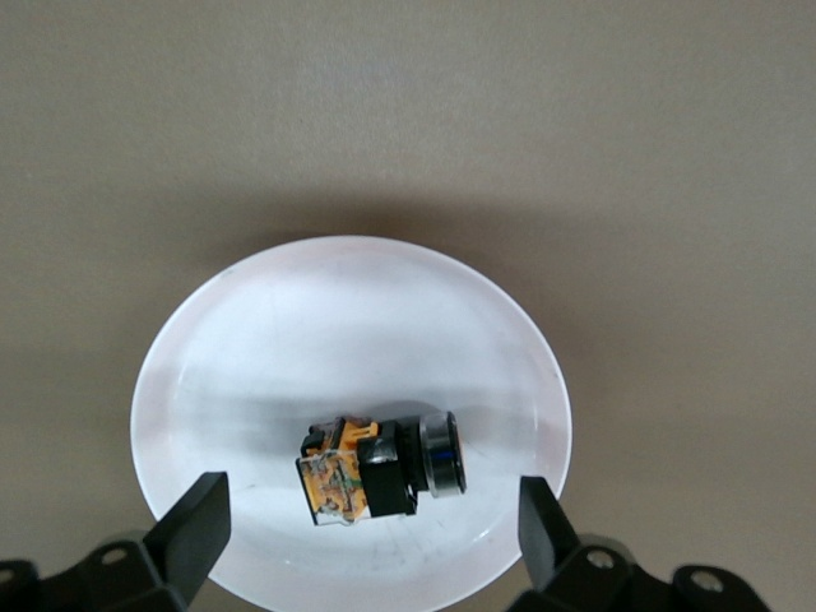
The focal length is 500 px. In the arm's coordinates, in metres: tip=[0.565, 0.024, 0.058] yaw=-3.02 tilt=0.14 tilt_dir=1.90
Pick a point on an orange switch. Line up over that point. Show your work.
Orange switch: at (378, 467)
Going straight down, the gripper lands at: (380, 435)
Offset right in the image: about -0.001 m
Offset up in the image: about -0.010 m
Image right, in the arm's axes = (cos(yaw), sin(yaw)) = (cos(-3.02), sin(-3.02)) = (-0.993, -0.121)
Image up, in the arm's axes = (-sin(yaw), cos(yaw)) = (0.121, -0.993)
Move = offset right * image right + offset up * image up = -0.001 * (-0.993, -0.121) + (-0.010) * (0.121, -0.993) = (0.000, 0.010) m
New position = tip + move = (0.565, 0.024) + (0.000, 0.010) = (0.565, 0.034) m
Length of the move = sqrt(0.000^2 + 0.010^2) = 0.010 m
Lined up already (within 0.02 m)? 0.010 < 0.02, so yes
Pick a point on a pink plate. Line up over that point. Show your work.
Pink plate: at (255, 330)
Going straight down, the gripper lands at: (380, 435)
Offset right in the image: about -0.052 m
Offset up in the image: about 0.040 m
Image right, in the arm's axes = (cos(yaw), sin(yaw)) = (cos(-3.02), sin(-3.02)) = (-0.993, -0.121)
Image up, in the arm's axes = (-sin(yaw), cos(yaw)) = (0.121, -0.993)
Move = offset right * image right + offset up * image up = -0.052 * (-0.993, -0.121) + 0.040 * (0.121, -0.993) = (0.056, -0.033) m
New position = tip + move = (0.565, 0.024) + (0.056, -0.033) = (0.621, -0.009) m
Length of the move = sqrt(0.056^2 + (-0.033)^2) = 0.065 m
Lined up already (within 0.02 m)? 0.065 >= 0.02, so no
